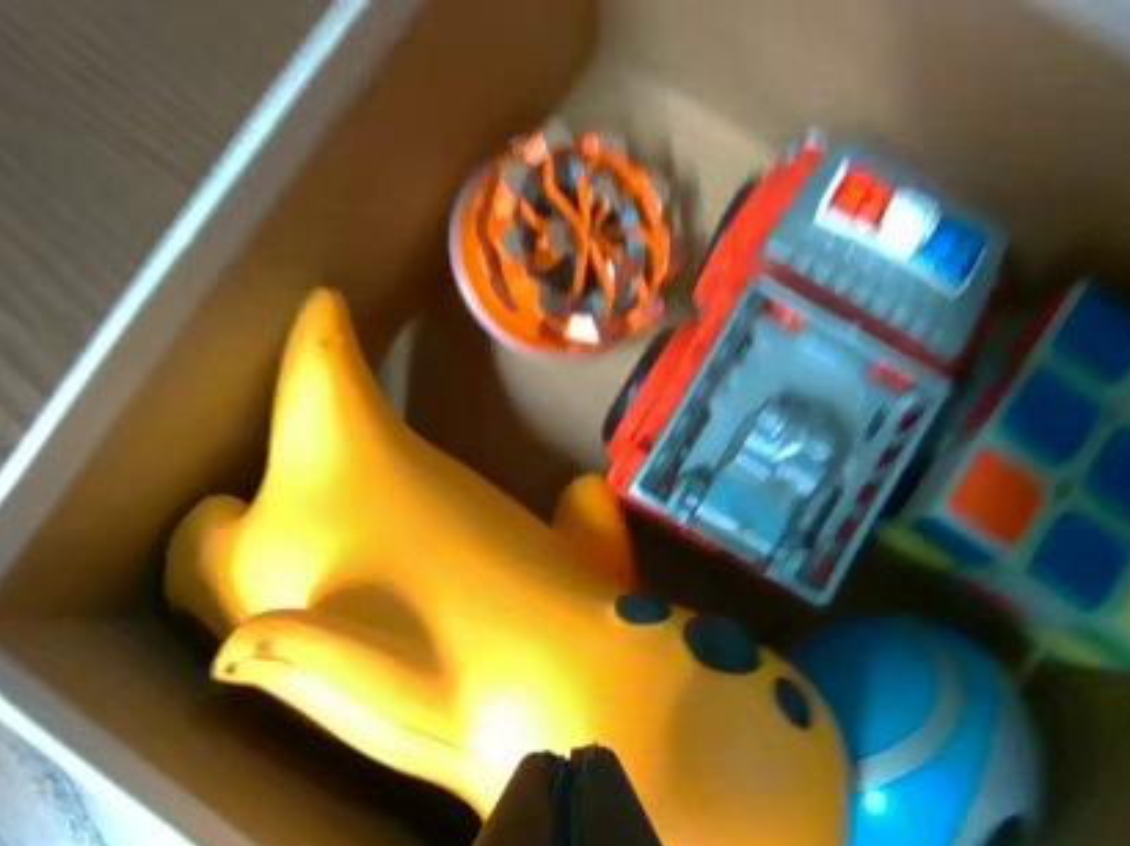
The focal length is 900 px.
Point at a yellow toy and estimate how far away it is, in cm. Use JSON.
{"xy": [439, 621], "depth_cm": 15.5}
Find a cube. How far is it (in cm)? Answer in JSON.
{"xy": [1106, 500], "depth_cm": 16.7}
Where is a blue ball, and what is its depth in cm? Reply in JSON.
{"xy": [916, 687], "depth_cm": 17.0}
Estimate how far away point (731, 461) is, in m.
0.151
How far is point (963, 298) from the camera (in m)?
0.161
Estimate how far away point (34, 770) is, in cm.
22.8
